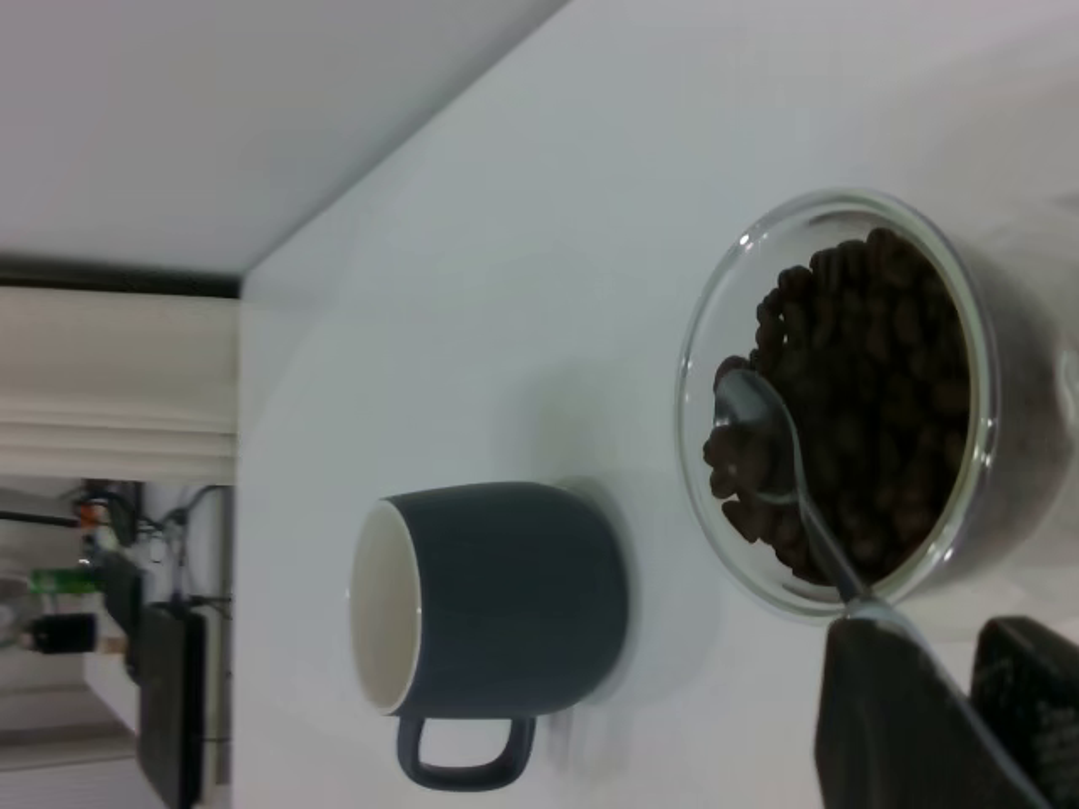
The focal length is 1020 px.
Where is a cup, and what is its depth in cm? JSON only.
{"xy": [489, 602], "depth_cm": 36.3}
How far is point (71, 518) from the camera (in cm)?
217.8
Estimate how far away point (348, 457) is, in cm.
68.5
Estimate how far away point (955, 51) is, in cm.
27.9
